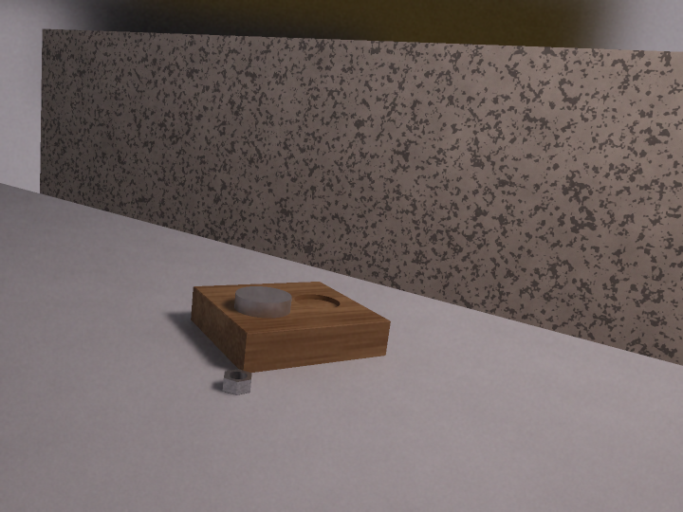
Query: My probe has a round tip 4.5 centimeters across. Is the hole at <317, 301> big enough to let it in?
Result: Nope.
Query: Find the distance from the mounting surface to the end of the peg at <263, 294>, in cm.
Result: 0.9
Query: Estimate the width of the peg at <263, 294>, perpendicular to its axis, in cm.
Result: 3.2
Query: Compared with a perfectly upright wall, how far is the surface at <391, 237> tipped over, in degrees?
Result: 0
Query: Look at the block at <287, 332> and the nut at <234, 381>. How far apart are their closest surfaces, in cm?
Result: 1.0
